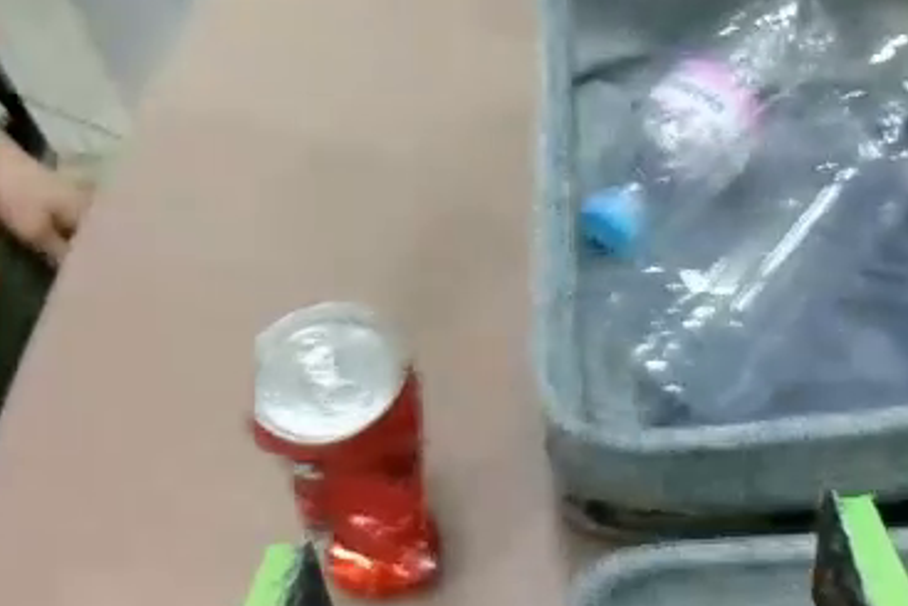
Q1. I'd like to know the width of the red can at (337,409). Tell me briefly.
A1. 0.042 m wide.

